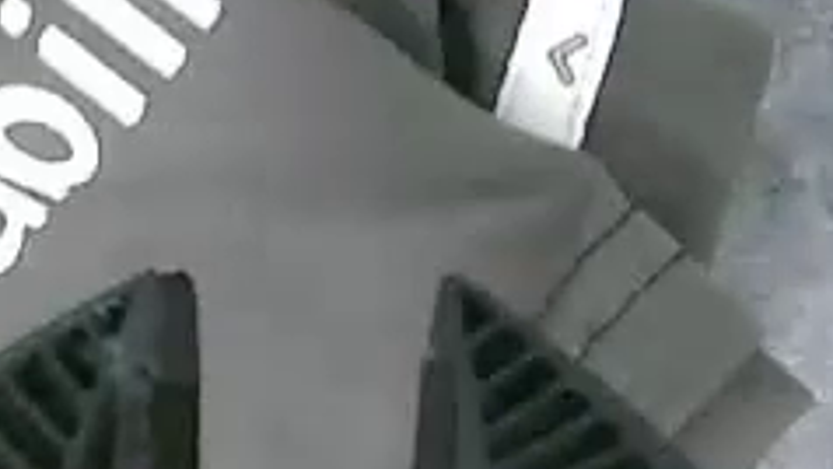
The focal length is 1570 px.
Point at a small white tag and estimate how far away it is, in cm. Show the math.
Location: (565, 40)
Edges: (520, 28), (611, 53)
Apparent span = sqrt((611 - 520)^2 + (53 - 28)^2) = 94 px
True span: about 1.0 cm
Depth = focal length * true span / apparent span = 1570 * 1.0 / 94 = 16.7 cm
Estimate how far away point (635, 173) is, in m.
0.175
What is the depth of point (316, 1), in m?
0.165
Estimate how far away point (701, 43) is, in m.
0.175
